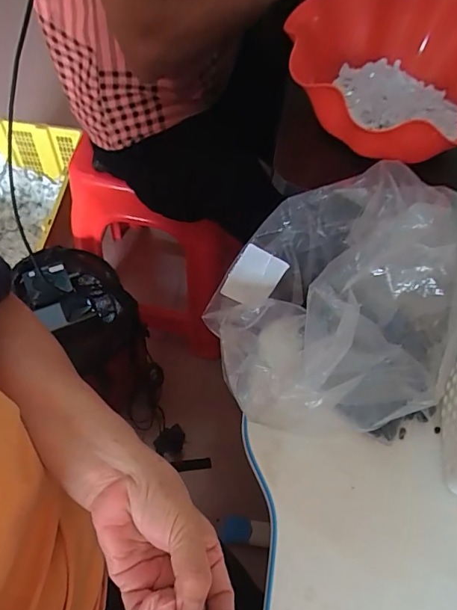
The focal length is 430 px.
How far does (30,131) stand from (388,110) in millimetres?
1070

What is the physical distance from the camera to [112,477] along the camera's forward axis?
0.855 ft

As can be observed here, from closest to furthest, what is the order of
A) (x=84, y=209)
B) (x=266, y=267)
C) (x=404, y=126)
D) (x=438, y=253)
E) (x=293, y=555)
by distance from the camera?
(x=438, y=253) < (x=293, y=555) < (x=404, y=126) < (x=266, y=267) < (x=84, y=209)

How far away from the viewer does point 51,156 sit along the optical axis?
1.32 meters

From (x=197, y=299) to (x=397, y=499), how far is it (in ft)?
2.20

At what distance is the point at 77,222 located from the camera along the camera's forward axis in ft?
3.02

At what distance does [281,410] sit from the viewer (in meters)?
0.34

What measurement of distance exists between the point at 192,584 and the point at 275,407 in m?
0.16

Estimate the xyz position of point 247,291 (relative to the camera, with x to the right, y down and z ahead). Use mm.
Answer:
(19, -8, 482)

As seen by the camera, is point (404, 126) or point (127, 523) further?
point (404, 126)

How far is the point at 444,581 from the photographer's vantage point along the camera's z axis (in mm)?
341

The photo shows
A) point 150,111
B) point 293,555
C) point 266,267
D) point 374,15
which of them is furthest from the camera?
point 150,111

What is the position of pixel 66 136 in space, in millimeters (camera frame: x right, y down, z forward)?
(-445, -432, 1275)

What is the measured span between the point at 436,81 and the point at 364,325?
367 millimetres

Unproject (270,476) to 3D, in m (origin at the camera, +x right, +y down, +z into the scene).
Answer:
(0.040, 0.165, 0.384)

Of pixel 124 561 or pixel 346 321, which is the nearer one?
pixel 124 561

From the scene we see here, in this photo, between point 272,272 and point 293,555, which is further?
point 272,272

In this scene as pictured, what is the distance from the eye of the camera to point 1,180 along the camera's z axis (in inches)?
52.80

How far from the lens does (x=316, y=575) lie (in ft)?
1.11

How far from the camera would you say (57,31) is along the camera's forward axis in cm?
72.5

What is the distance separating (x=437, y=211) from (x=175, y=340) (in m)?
0.90

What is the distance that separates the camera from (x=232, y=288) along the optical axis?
47.5cm

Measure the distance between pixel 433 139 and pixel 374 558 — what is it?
37.5cm
